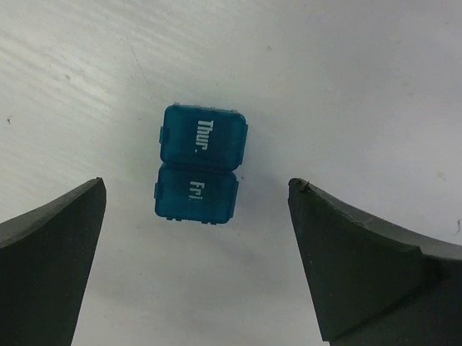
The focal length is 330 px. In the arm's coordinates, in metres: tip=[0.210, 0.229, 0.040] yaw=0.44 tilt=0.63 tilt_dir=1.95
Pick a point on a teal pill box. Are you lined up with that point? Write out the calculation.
Teal pill box: pixel (201, 162)
Spot straight below the gripper: (195, 178)
Gap right in the image ≈ 0.003 m
Gap up in the image ≈ 0.008 m
Image right, in the arm's axes = (cos(yaw), sin(yaw)) = (cos(0.44), sin(0.44)) = (0.905, 0.426)
Image up, in the arm's axes = (-sin(yaw), cos(yaw)) = (-0.426, 0.905)
Move = gap right × image right + gap up × image up = 0.003 × (0.905, 0.426) + 0.008 × (-0.426, 0.905) = (-0.001, 0.009) m
Target = tip + move = (0.210, 0.229) + (-0.001, 0.009) = (0.209, 0.238) m
Distance to move = √((-0.001)² + 0.009²) = 0.009 m
Lined up (within 0.02 m)? 0.009 < 0.02, so yes
